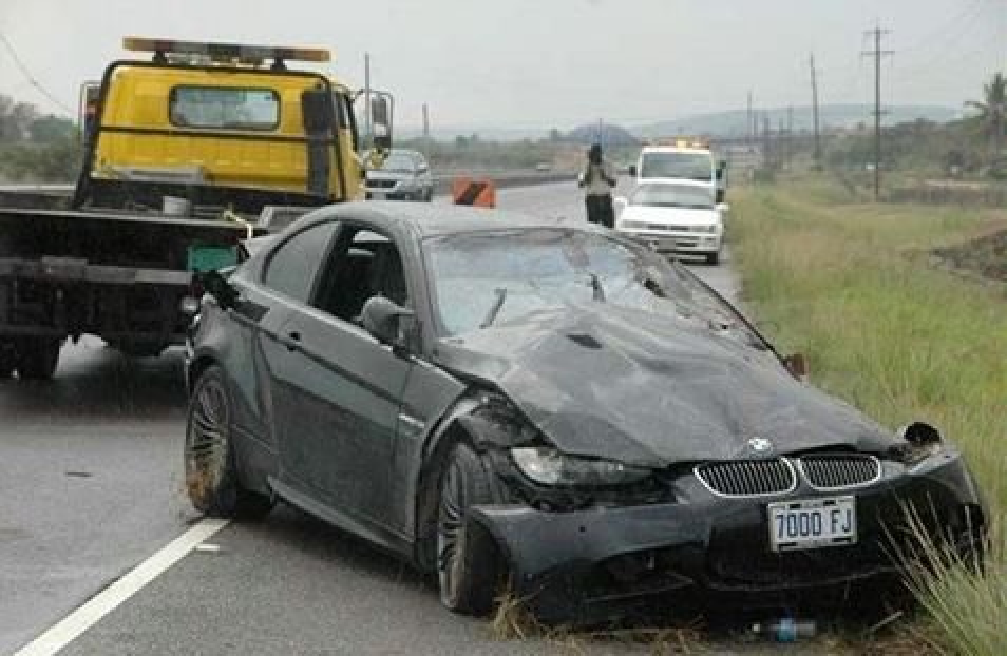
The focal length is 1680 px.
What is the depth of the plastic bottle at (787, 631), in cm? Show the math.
Opposite edges: (749, 629), (817, 629)
Actual size ≈ 23.3 cm
Size in the image = 817 - 749 = 68 px
Depth = focal length · actual size / size in the image = 1680 · 23.3 / 68 = 575.6 cm
